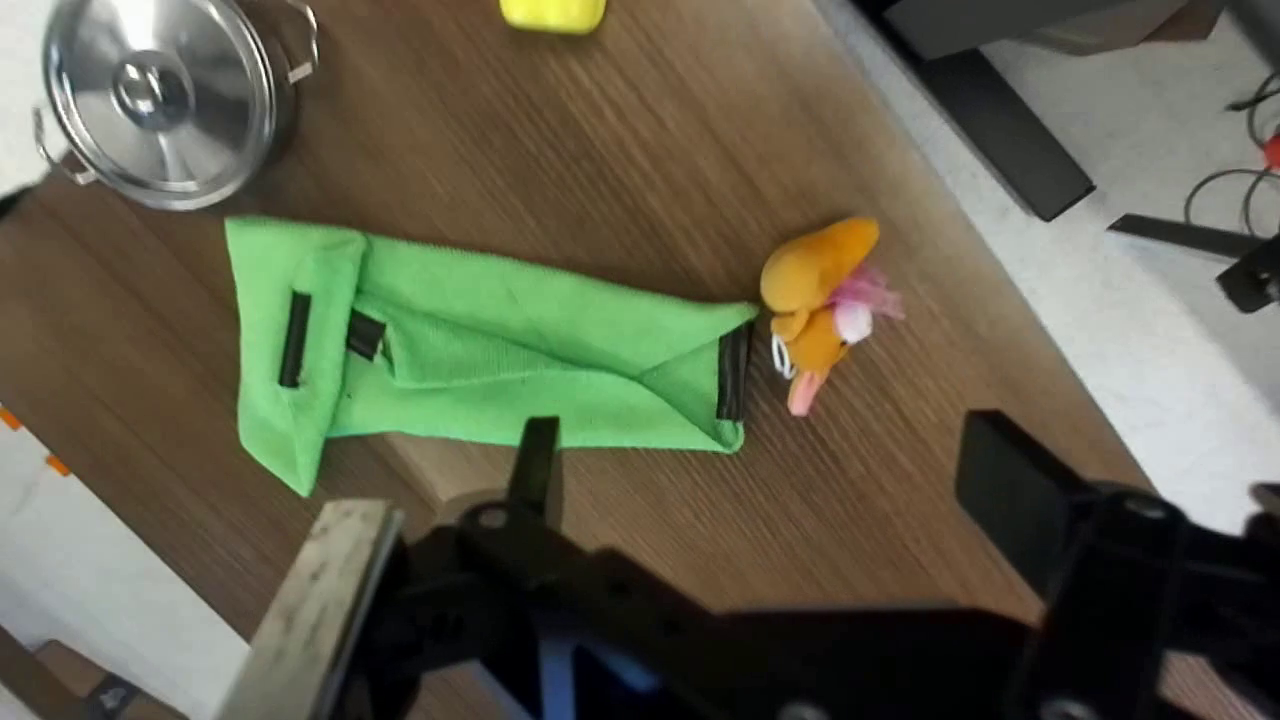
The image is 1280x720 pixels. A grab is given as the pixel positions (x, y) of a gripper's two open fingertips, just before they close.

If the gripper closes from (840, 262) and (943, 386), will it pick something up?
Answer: No

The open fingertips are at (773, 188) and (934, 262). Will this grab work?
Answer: No

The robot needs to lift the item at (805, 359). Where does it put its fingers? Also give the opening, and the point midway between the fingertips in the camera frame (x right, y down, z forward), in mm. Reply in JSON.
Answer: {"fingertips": [[746, 339], [904, 307]], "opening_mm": 72, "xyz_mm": [83, -18, 338]}

